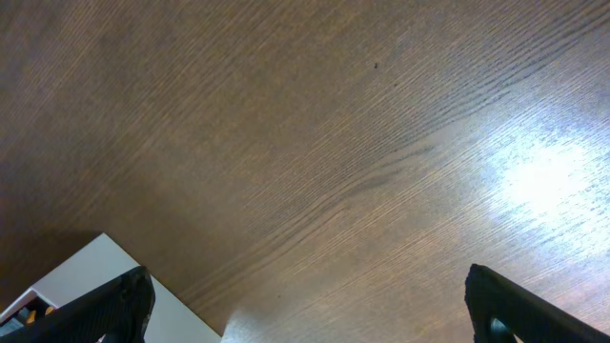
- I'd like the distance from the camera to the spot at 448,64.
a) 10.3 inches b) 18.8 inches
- a
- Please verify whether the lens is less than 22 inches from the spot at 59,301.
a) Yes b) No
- a
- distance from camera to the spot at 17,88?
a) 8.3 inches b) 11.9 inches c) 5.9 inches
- b
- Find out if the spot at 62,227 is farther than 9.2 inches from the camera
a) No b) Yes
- b
